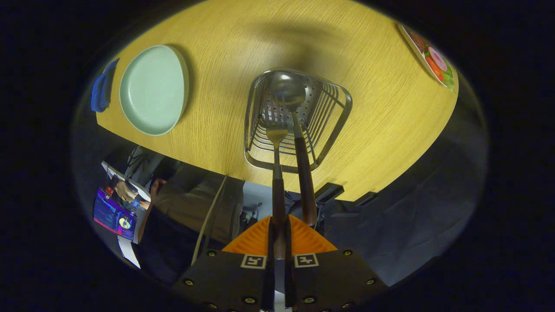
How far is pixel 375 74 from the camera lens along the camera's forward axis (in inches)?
5.24

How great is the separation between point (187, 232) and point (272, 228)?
0.293 m

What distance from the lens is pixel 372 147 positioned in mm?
242

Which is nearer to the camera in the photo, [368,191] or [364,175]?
[364,175]

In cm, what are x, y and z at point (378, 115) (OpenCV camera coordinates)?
(16.4, -8.9, 18.7)

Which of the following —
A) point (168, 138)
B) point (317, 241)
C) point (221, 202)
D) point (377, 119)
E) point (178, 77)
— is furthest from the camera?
point (221, 202)

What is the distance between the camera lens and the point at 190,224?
0.903 ft

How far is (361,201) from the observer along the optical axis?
38.7 cm

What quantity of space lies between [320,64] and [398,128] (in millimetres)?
194

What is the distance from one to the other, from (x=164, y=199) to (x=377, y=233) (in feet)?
3.085

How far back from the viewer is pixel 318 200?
36.6 centimetres

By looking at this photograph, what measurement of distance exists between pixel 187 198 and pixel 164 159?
3.162 feet

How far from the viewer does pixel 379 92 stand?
0.154 metres

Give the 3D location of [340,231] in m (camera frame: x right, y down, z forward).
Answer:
(0.374, 0.503, 0.742)

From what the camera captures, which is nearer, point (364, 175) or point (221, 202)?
point (364, 175)

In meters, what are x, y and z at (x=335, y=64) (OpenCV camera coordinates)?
(0.074, -0.151, 0.137)

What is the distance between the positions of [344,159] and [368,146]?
0.060 meters

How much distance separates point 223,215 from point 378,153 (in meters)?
0.419

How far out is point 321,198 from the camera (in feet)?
1.192

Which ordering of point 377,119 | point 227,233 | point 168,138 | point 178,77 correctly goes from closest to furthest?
point 178,77, point 377,119, point 168,138, point 227,233

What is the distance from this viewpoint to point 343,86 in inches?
6.36

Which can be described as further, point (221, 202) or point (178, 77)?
point (221, 202)

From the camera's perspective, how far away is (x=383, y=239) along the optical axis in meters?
0.476
